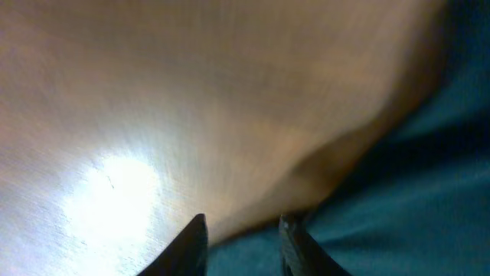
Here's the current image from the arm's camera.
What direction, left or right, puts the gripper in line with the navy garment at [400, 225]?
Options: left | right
right
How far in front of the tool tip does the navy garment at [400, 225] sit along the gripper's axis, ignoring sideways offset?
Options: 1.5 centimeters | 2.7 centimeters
1.5 centimeters
